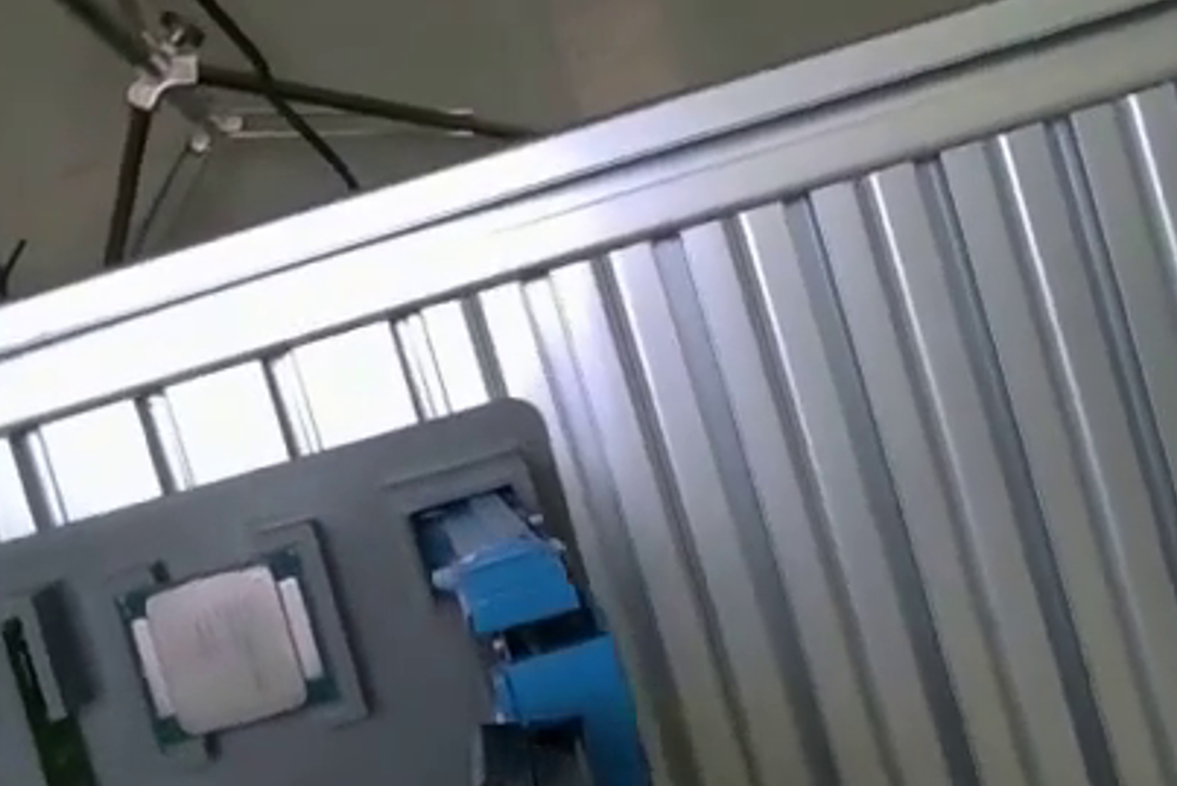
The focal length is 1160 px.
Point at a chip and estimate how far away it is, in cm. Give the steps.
Location: (229, 650)
Endpoints: (140, 671), (311, 624)
Size in the image = √((311 − 140)² + (671 − 624)²) = 177 px
True size ≈ 5.1 cm
Depth = focal length × true size ÷ size in the image = 1160 × 5.1 ÷ 177 = 33.4 cm
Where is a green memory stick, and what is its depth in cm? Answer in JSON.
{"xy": [68, 781], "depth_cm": 32.8}
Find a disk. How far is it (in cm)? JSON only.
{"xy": [527, 603], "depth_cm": 19.3}
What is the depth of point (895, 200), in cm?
34.9
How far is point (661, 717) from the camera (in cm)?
34.4
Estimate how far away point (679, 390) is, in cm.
34.8
